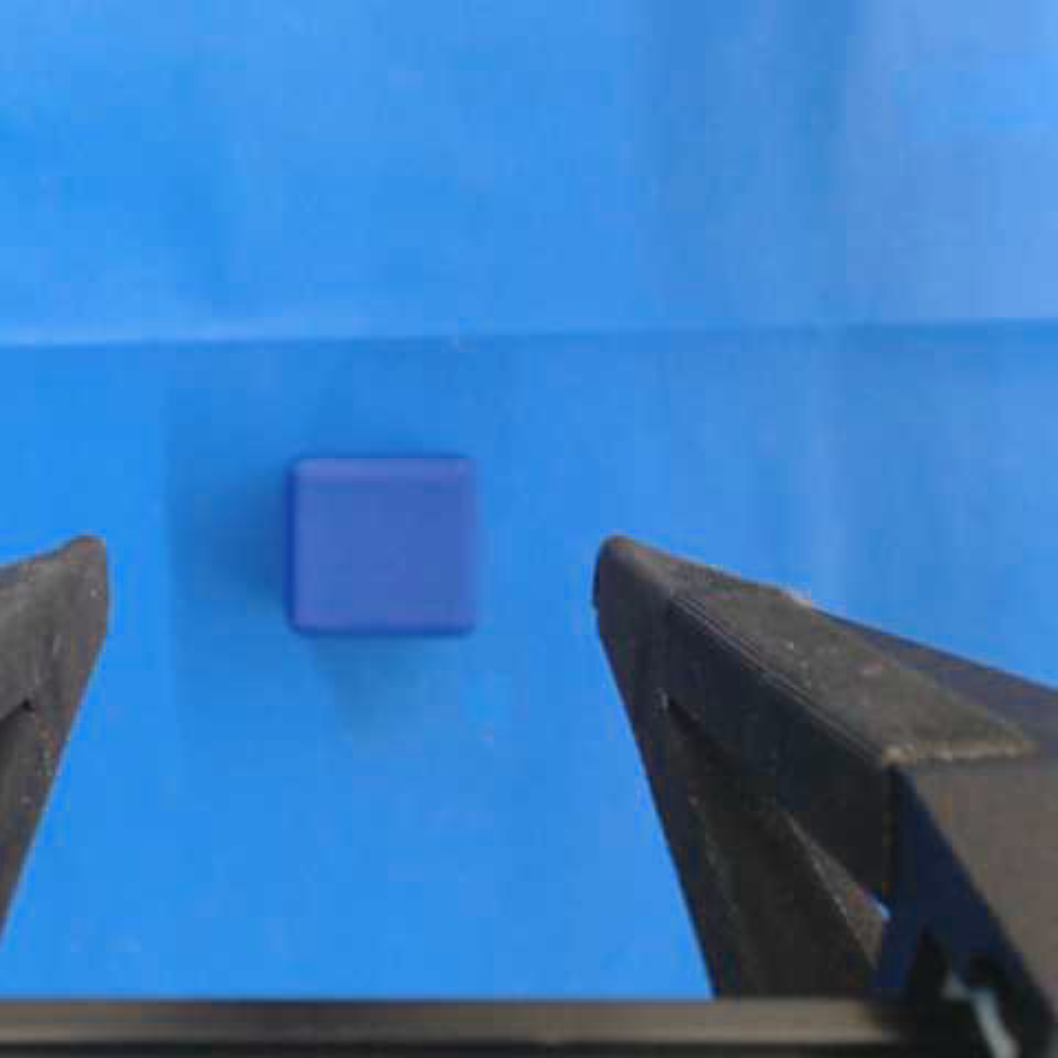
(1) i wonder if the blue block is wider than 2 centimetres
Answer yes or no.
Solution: Yes.
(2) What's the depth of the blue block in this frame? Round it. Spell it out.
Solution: Thirty centimetres.
